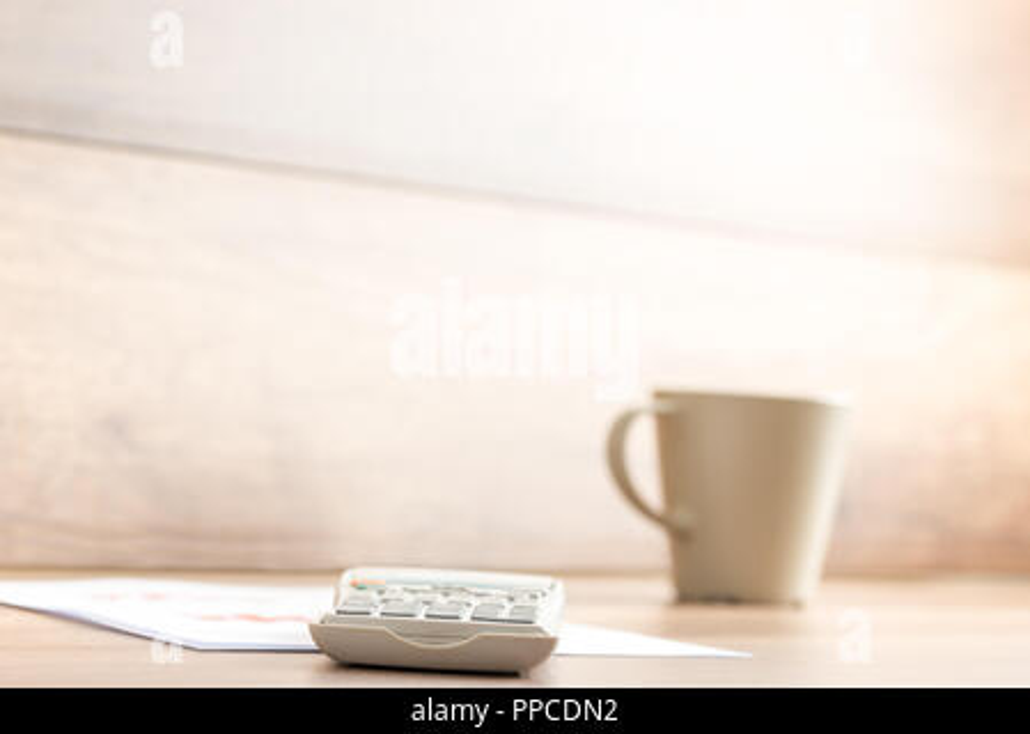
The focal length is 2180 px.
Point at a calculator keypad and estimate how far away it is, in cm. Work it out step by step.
Position in the image: (441, 604)
Edges: (340, 602), (537, 606)
Size in pixels = √((537 − 340)² + (606 − 602)²) = 197 px
True size ≈ 7.3 cm
Distance = focal length × true size / size in pixels = 2180 × 7.3 / 197 = 80.8 cm
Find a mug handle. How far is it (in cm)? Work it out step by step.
Position in the image: (622, 473)
Edges: (620, 414), (682, 537)
Size in pixels = √((682 − 620)² + (537 − 414)²) = 138 px
True size ≈ 7.2 cm
Distance = focal length × true size / size in pixels = 2180 × 7.2 / 138 = 113.7 cm
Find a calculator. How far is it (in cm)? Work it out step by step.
Position in the image: (441, 620)
Edges: (310, 625), (560, 620)
Size in pixels = √((560 − 310)² + (625 − 620)²) = 250 px
True size ≈ 9.1 cm
Distance = focal length × true size / size in pixels = 2180 × 9.1 / 250 = 79.4 cm
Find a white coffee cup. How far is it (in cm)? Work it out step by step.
Position in the image: (742, 489)
Edges: (682, 391), (806, 599)
Size in pixels = √((806 − 682)² + (599 − 391)²) = 242 px
True size ≈ 12.5 cm
Distance = focal length × true size / size in pixels = 2180 × 12.5 / 242 = 112.6 cm
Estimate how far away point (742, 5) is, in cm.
141.0
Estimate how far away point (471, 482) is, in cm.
128.9
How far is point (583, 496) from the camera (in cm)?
133.0
